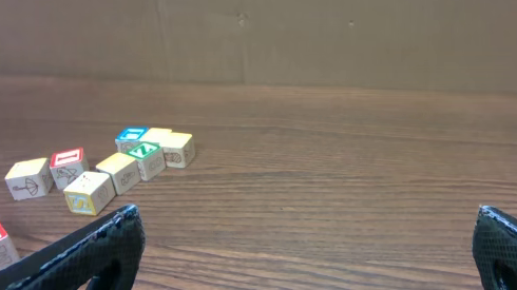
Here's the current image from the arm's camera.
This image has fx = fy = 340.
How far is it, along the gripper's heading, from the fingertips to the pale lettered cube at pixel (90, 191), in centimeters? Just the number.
19.2

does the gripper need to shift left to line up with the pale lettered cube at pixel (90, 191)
Yes.

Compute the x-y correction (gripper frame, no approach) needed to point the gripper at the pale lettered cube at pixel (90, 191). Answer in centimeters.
21.3 to the left, 15.0 down

